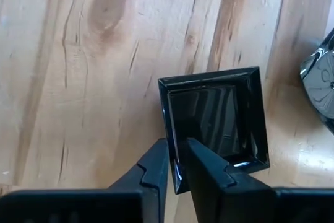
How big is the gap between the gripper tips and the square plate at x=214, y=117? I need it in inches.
1.1 inches
